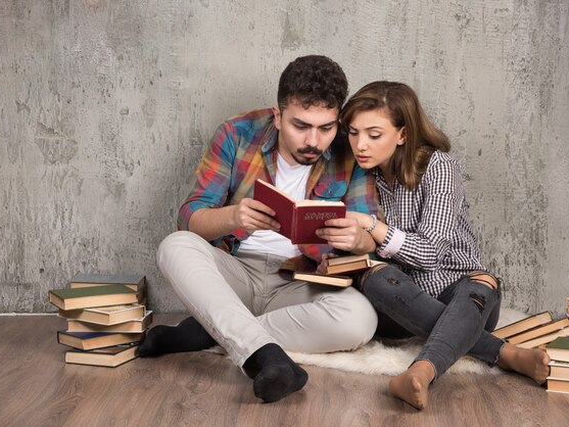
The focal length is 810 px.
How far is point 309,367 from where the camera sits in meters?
2.70

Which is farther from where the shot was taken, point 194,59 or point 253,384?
point 194,59

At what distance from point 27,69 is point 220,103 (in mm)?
803

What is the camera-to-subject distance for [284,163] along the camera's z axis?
3.00 m

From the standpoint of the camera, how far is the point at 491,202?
3423 millimetres

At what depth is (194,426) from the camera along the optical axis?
220cm

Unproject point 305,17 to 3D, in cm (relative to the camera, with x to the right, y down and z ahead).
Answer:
(9, -80, 330)

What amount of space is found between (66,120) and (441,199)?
1581 mm

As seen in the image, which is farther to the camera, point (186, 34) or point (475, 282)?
point (186, 34)

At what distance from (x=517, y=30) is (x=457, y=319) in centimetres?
139

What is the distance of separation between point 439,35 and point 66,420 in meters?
2.11

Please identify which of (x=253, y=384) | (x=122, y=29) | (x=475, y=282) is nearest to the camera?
(x=253, y=384)

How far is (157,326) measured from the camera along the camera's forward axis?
285 centimetres

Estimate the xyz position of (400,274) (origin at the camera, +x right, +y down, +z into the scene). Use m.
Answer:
(0.40, 0.21, 2.76)

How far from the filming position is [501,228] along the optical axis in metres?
3.43

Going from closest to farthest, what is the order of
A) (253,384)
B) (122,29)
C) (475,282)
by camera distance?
1. (253,384)
2. (475,282)
3. (122,29)

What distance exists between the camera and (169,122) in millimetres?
3359

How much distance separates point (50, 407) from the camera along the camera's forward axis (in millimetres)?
2326

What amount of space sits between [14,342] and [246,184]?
1.04 m

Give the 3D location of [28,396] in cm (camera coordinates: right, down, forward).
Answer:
(-77, 55, 241)

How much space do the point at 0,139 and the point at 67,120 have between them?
0.97 feet

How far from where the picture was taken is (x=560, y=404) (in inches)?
95.1

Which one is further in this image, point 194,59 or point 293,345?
point 194,59
